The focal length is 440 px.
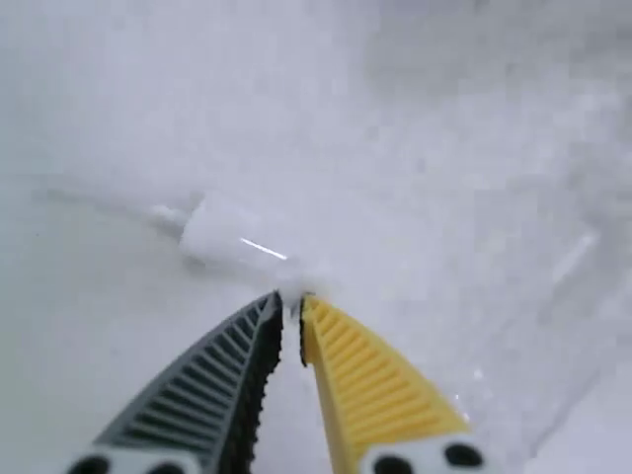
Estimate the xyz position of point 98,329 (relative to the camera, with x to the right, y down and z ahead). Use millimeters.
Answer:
(-94, 40, 192)

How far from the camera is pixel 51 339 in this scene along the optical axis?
0.196 meters

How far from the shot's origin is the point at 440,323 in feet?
0.552

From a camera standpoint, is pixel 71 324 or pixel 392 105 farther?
pixel 71 324

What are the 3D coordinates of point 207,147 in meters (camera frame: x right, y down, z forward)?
(-0.041, -0.033, 0.165)

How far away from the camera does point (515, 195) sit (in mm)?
152

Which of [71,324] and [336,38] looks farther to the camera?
[71,324]

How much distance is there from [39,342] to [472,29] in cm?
21.3

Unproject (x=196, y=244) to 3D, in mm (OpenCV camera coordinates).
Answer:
(-48, 3, 175)

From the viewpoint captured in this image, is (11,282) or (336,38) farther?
(11,282)

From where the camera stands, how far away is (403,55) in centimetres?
14.7

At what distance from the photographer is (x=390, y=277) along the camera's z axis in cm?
16.7

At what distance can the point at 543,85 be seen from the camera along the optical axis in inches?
5.62

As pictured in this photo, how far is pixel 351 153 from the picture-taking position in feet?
0.517

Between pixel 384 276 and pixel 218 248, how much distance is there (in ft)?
0.214

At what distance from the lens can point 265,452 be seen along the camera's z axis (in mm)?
194

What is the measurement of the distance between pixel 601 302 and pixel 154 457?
15.2cm

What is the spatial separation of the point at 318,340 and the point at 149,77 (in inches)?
4.58

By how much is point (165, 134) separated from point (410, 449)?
5.42 inches

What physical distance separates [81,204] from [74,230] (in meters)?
0.012

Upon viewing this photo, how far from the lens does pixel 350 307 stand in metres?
0.172
